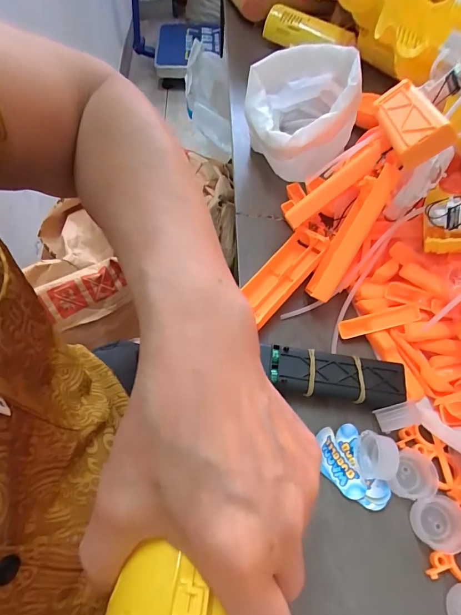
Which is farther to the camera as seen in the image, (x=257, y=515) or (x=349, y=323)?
(x=349, y=323)

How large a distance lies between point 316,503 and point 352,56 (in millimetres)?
392

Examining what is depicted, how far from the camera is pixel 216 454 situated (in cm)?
11.9

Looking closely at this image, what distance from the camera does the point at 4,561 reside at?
173mm

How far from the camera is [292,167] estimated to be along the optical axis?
35.2 centimetres

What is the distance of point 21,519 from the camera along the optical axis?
194mm

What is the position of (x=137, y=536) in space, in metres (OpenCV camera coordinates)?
(-0.032, 0.080, 0.126)

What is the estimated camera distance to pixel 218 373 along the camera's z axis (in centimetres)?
13.3

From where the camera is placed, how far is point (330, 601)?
21.2cm

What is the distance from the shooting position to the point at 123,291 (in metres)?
0.591

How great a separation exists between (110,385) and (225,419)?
0.859 ft

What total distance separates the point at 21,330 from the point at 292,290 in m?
0.194

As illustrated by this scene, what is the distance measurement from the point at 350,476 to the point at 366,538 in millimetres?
36

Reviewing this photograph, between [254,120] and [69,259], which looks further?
[69,259]

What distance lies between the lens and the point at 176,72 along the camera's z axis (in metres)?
1.613

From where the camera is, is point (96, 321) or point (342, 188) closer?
point (342, 188)

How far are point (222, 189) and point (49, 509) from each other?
53.3cm

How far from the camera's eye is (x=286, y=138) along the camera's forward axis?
32.3 centimetres

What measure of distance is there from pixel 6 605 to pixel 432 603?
22.9 cm

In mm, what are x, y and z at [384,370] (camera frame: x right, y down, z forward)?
(109, 44, 256)

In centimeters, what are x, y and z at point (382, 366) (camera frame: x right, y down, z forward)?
(10.9, 4.2, 25.8)

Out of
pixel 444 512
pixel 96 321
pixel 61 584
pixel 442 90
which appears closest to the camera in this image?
pixel 61 584

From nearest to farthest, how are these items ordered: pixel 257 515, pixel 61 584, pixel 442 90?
1. pixel 257 515
2. pixel 61 584
3. pixel 442 90
